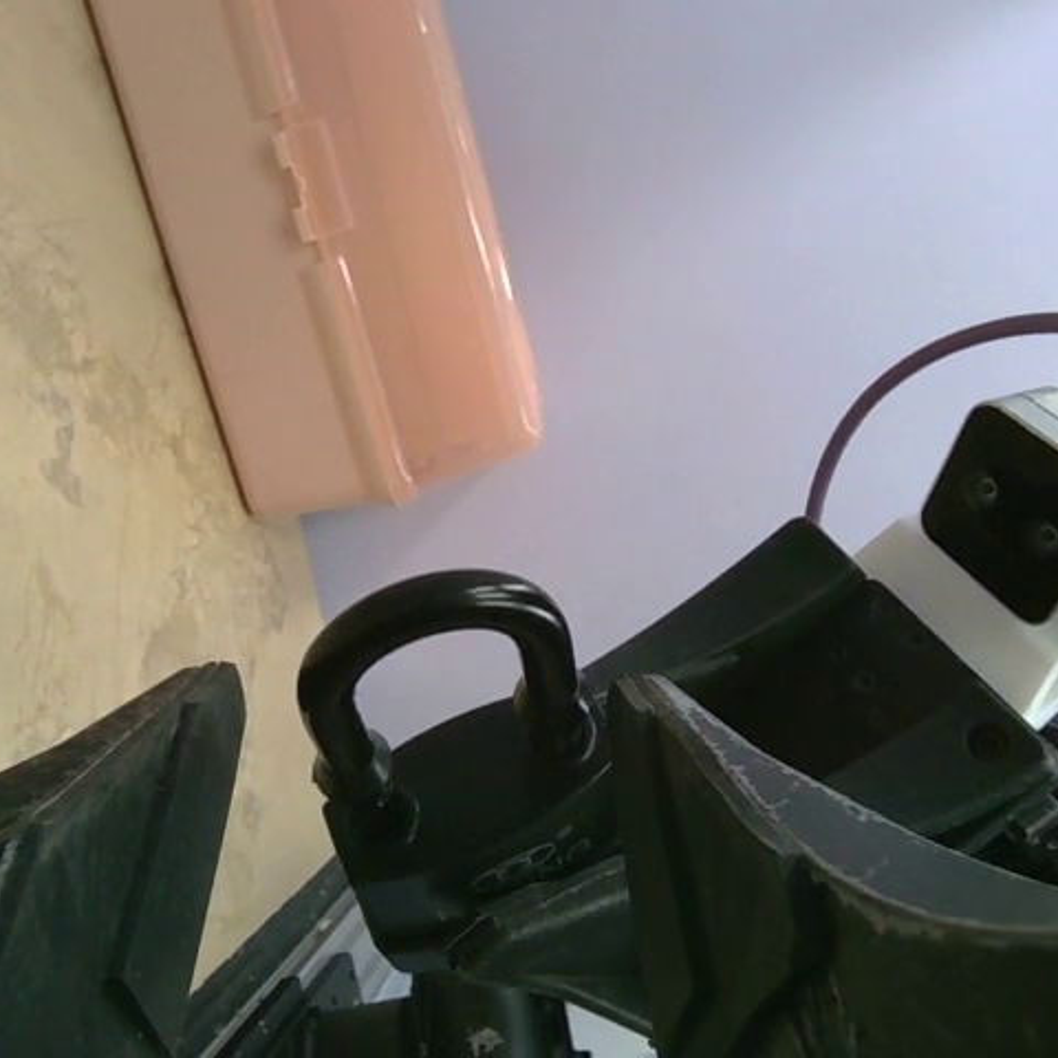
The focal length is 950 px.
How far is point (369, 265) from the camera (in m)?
0.61
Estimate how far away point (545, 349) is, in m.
0.82
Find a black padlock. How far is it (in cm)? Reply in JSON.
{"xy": [468, 814], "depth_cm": 16.5}
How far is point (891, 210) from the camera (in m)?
0.79
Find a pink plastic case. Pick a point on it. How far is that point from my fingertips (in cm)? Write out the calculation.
Where the fingertips would meet: at (422, 693), depth ≈ 14.8 cm
Pink plastic case: at (292, 100), depth ≈ 58.0 cm
Forward = object depth − fingertip depth = 58.0 − 14.8 = 43.2 cm
Right of the fingertips ≈ -10.4 cm
Down from the fingertips ≈ -29.3 cm
Straight-line distance = √(forward² + right² + down²) = √(43.2² + (-10.4)² + (-29.3)²) = 53.2 cm
